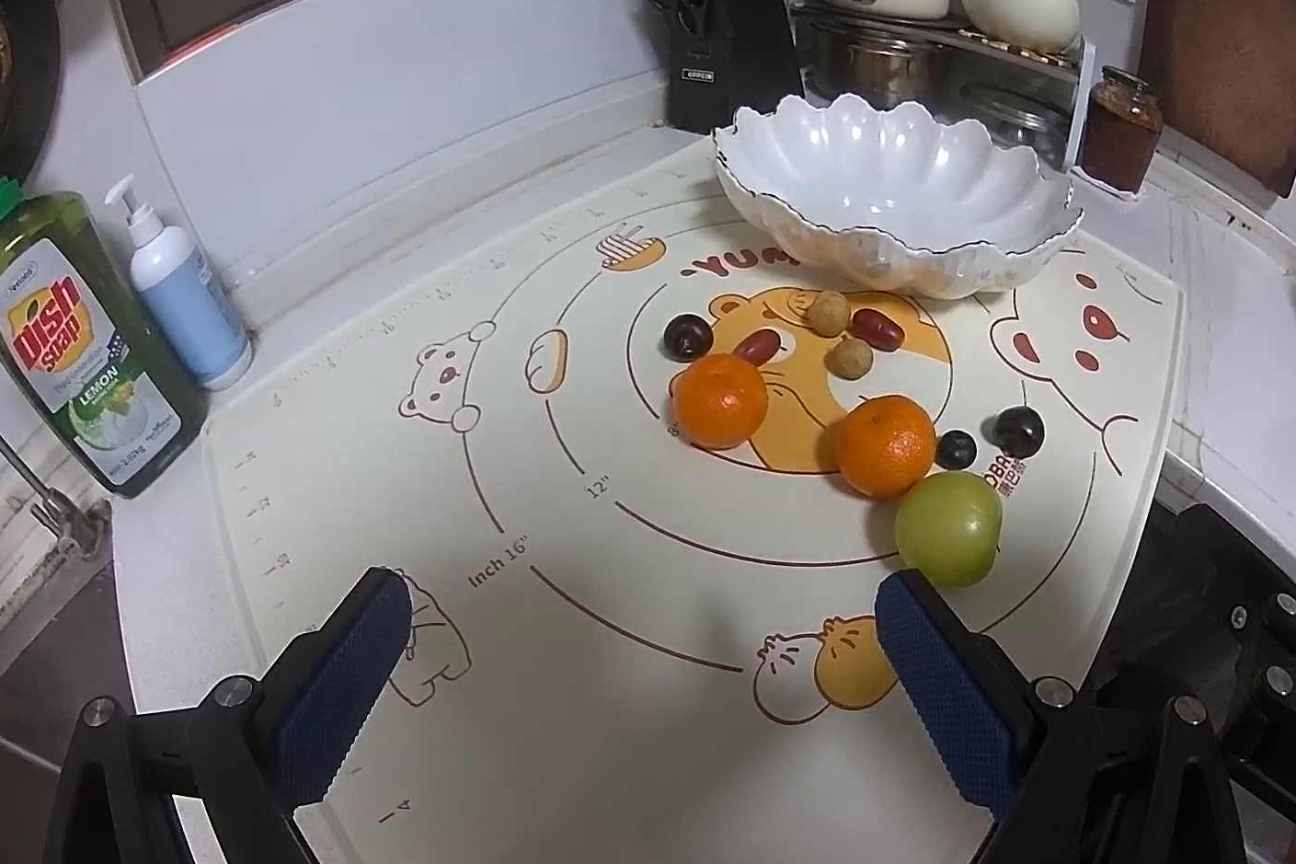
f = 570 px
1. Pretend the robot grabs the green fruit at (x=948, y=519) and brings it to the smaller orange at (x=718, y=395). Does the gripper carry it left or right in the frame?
left
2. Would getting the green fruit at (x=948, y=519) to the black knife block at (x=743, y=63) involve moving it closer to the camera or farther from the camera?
farther
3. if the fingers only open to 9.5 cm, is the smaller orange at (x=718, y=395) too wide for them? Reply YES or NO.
NO
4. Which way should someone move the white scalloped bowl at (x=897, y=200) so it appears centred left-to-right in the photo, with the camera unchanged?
left
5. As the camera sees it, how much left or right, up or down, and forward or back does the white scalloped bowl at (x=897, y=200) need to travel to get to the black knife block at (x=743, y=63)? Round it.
left by 11 cm, up by 19 cm, forward by 8 cm
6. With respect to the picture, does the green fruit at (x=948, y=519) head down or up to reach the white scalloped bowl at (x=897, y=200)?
up
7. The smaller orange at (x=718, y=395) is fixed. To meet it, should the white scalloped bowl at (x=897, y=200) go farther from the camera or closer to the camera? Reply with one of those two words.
closer
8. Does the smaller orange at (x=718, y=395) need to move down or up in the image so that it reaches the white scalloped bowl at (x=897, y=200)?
up
